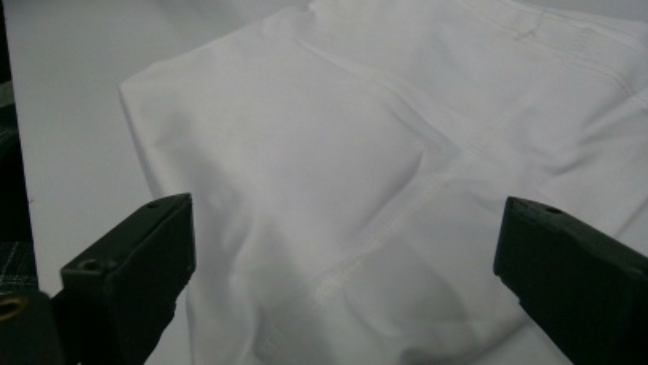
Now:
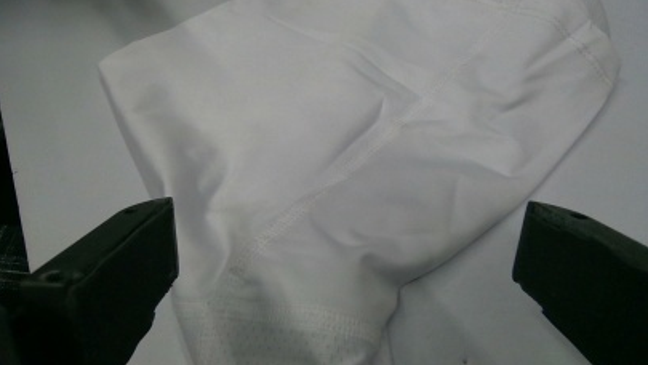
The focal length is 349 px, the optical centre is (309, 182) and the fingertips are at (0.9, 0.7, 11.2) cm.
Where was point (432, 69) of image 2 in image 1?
[477, 120]
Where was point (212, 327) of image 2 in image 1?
out of view
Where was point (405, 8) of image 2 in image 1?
[447, 44]
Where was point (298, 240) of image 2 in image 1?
[331, 323]
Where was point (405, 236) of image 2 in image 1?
[448, 323]
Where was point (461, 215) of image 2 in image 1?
[507, 298]
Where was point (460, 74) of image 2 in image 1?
[507, 128]
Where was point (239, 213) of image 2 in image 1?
[266, 280]
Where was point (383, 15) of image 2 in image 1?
[423, 50]
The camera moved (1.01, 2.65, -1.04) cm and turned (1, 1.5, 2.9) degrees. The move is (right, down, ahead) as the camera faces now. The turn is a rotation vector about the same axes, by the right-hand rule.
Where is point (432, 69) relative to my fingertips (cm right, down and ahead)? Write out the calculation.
In image 1: (477, 120)
Lens distortion: small
With the camera's turn undone = (477, 120) rotated by (-1, -1.5, -2.9) degrees = (462, 119)
Shift in y = 119 - 69 = 50 px
Pixels from centre = 119 - 182 = -63 px
Depth = (focal length × move down - pixels from centre × move ahead) / shift = (349 × 2.65 - (-63) × (-1.04)) / 50 = (924.85 - 65.52) / 50 = 859.33 / 50 = 17.2 cm
Right of the camera = (x - centre x) × depth / focal length = (432 - 309) × 17.2 / 349 = 6.1 cm
Down from the camera = (y - centre y) × depth / focal length = (69 - 182) × 17.2 / 349 = -5.6 cm
From the fingertips = (right, down, depth) - fingertips = (6.1, -5.6, 17.2) - (0.9, 0.7, 11.2) = (5.2, -6.3, 6.0) cm
Between the fingers? no
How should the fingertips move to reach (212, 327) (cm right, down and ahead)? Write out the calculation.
In image 1: out of view, so can't triangulate
Depth by eye ≈ 11.9 cm
Right of the camera = (x - centre x) × depth / focal length = (212 - 309) × 11.9 / 349 = -3.3 cm
Down from the camera = (y - centre y) × depth / focal length = (327 - 182) × 11.9 / 349 = 4.9 cm
From the fingertips = (right, down, depth) - fingertips = (-3.3, 4.9, 11.9) - (0.9, 0.7, 11.2) = (-4.2, 4.2, 0.7) cm
Between the fingers? no
